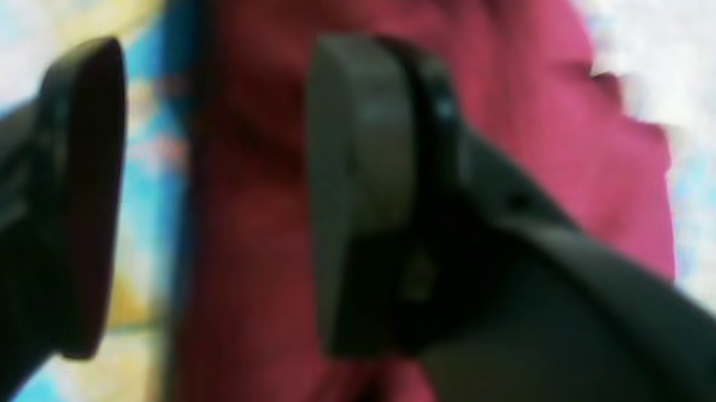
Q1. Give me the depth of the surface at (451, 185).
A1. 0.088 m

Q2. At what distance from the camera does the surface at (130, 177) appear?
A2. 0.159 m

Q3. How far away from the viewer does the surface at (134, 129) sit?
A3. 0.158 m

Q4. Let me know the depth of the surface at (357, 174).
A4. 0.089 m

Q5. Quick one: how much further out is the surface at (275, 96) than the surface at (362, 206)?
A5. 0.080 m

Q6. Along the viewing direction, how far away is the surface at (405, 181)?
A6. 0.090 m

